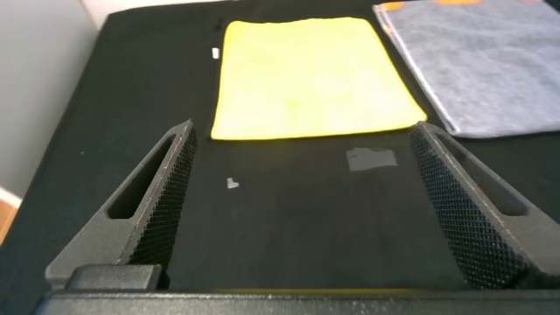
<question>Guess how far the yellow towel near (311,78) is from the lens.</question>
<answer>Looks like 44.5cm.</answer>
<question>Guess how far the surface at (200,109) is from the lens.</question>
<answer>Looks like 41.9cm.</answer>
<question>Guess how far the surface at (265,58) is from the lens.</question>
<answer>Looks like 47.6cm.</answer>
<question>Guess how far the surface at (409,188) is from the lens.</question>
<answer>Looks like 32.7cm.</answer>
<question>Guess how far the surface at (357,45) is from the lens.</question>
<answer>Looks like 48.8cm.</answer>
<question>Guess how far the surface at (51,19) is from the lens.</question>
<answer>Looks like 48.2cm.</answer>
